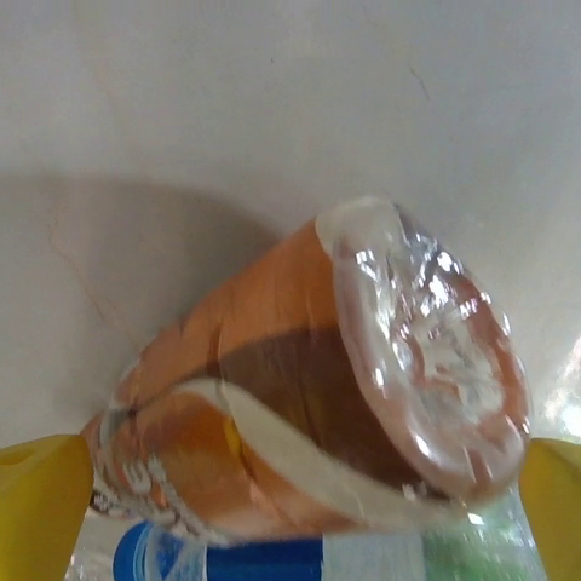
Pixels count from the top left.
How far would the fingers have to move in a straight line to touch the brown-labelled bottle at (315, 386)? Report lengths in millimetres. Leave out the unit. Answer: 28
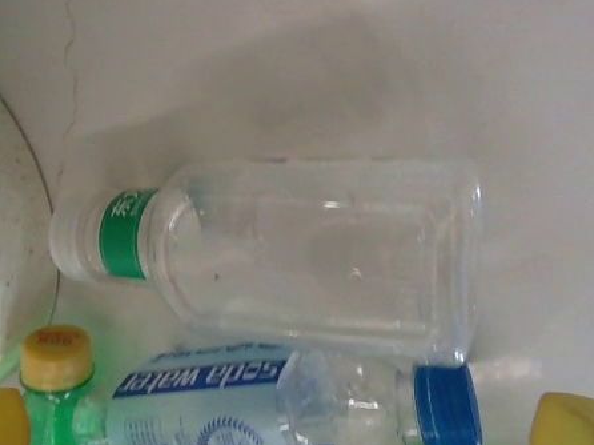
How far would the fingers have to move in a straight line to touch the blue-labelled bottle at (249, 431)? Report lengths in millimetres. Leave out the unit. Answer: 102
